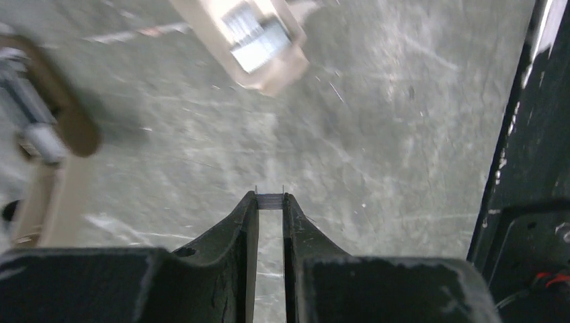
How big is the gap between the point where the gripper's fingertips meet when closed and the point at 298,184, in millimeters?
42

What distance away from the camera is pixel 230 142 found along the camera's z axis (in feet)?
0.565

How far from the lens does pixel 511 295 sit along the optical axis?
224mm

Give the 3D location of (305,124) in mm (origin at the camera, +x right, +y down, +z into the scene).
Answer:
(12, -23, 167)

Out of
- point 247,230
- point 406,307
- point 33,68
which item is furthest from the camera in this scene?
point 33,68

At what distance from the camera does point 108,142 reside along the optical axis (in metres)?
0.171

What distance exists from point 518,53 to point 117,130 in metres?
0.222

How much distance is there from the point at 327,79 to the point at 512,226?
0.553ft

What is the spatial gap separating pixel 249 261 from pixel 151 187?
12.3 cm

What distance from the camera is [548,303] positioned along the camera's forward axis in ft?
0.689

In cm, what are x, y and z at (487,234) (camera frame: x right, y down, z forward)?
(15.0, 5.2, 21.1)

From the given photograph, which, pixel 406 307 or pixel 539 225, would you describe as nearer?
pixel 406 307

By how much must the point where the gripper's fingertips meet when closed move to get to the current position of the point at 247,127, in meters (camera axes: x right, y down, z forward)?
(-0.015, -0.038, 0.018)

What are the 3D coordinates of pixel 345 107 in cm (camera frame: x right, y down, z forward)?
(3.4, -3.1, 16.2)

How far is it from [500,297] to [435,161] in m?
0.140

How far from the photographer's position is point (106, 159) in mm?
177

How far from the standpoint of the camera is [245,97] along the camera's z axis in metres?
0.158

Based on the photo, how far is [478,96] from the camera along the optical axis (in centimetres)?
16.0

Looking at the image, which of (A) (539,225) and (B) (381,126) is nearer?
(B) (381,126)

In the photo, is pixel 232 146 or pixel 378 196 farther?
pixel 378 196

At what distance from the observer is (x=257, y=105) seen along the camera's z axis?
0.528 ft

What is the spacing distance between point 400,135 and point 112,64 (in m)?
0.163

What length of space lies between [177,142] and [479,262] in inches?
9.45

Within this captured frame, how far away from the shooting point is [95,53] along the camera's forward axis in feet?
0.479

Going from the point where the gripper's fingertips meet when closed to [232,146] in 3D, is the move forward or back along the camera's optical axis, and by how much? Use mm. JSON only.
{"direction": "forward", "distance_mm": 24}

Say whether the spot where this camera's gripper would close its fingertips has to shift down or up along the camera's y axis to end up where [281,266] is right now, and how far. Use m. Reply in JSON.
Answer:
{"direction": "down", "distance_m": 0.063}

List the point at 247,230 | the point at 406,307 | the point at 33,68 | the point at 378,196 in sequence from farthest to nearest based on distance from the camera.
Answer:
the point at 378,196 → the point at 33,68 → the point at 247,230 → the point at 406,307
